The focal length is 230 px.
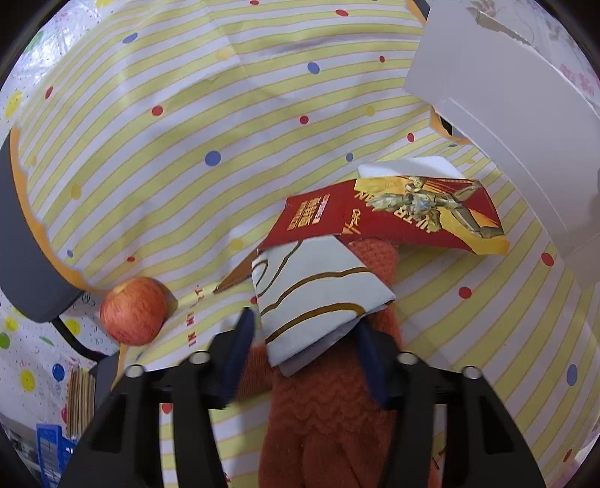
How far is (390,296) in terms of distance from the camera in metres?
0.105

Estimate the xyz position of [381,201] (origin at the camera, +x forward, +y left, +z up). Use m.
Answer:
(0.168, -0.062, 0.042)

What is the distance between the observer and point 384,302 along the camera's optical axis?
104mm

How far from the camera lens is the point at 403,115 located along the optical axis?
9.92 inches

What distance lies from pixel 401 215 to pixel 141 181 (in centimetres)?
21.3

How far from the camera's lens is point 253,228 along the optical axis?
0.801 feet

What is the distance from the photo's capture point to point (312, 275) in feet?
0.455

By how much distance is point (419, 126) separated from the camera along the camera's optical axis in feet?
0.920

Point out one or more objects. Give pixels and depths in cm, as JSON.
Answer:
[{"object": "orange knitted glove", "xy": [329, 420], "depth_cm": 8.3}, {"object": "red apple", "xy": [133, 315], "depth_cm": 17.7}]

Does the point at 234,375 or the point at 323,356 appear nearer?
the point at 234,375

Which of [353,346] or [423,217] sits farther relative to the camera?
[423,217]

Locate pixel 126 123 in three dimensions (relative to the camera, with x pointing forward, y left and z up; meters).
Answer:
(0.127, 0.145, 0.110)

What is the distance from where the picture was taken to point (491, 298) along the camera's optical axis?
113 mm

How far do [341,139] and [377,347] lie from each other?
0.751 feet

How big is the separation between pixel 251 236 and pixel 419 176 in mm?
179

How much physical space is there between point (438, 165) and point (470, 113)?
4.49 inches

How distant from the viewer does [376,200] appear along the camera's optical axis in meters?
0.171

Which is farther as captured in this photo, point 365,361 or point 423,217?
point 423,217
